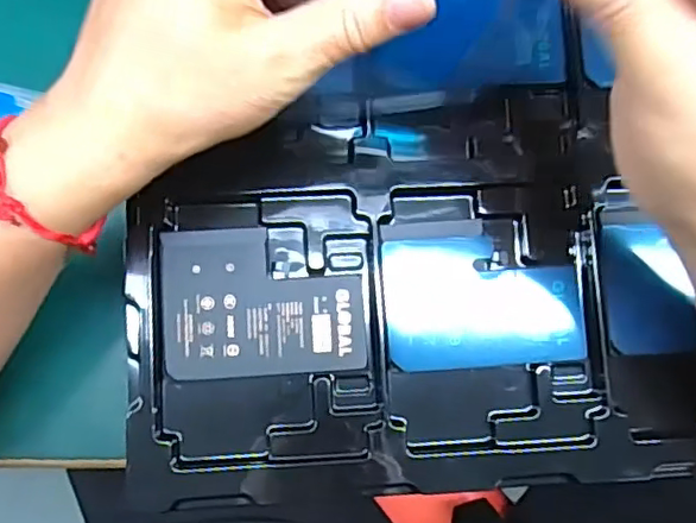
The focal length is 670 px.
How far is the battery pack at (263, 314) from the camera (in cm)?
29.9
